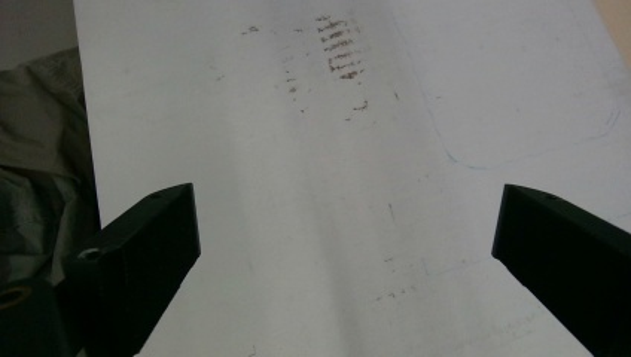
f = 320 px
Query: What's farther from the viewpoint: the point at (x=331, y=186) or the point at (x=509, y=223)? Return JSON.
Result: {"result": "point at (x=331, y=186)"}
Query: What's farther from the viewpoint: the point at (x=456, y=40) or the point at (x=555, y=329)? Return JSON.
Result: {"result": "point at (x=456, y=40)"}
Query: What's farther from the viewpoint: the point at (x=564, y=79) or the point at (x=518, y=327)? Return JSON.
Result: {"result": "point at (x=564, y=79)"}
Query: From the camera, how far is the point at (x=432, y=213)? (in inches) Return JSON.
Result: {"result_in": 10.8}
